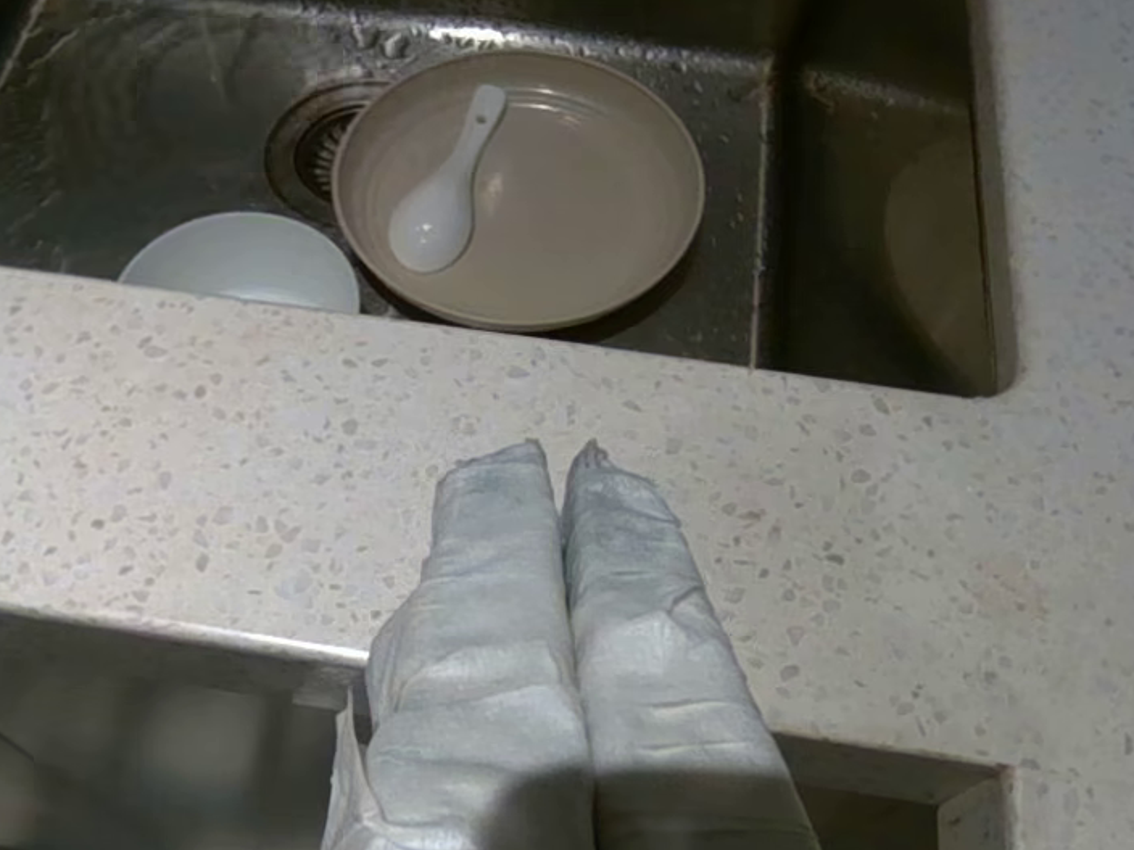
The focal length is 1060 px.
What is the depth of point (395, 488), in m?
0.276
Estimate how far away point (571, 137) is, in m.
0.616
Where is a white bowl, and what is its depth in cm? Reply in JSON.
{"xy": [263, 258], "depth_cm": 54.7}
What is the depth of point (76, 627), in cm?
26.4
